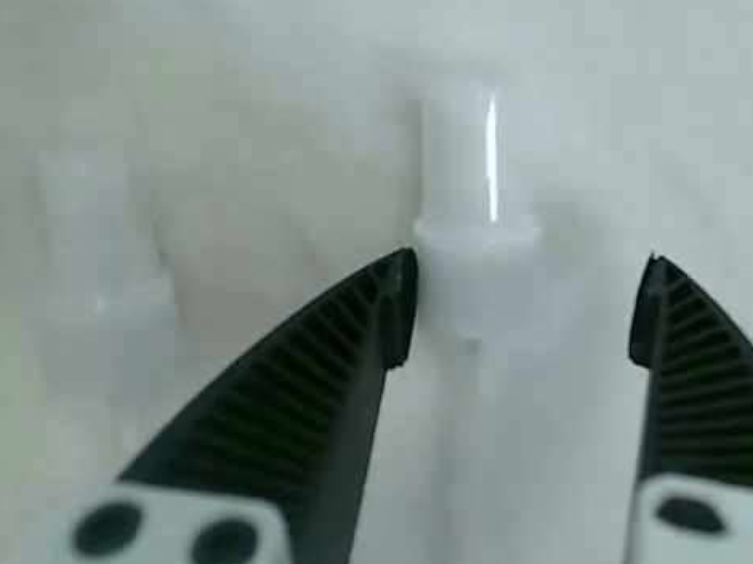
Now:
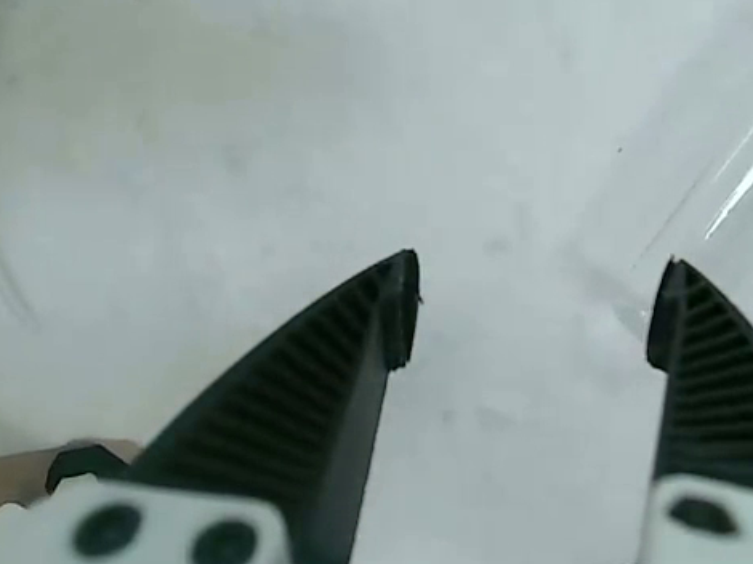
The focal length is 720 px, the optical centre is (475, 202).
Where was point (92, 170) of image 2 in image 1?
hidden
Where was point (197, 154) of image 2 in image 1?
hidden
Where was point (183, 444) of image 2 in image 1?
on the gripper
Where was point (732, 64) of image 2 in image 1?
out of view
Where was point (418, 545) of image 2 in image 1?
out of view
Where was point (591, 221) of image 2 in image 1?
out of view
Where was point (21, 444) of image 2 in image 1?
out of view
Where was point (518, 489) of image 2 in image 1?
out of view
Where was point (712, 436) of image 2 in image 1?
on the gripper
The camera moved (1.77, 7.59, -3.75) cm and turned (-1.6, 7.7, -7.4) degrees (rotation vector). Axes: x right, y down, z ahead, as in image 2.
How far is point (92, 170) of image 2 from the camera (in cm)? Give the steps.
Match in image 1: hidden, so can't triangulate
Depth ≈ 20.2 cm
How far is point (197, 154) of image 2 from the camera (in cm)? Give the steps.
Match in image 1: hidden, so can't triangulate
Depth ≈ 20.4 cm
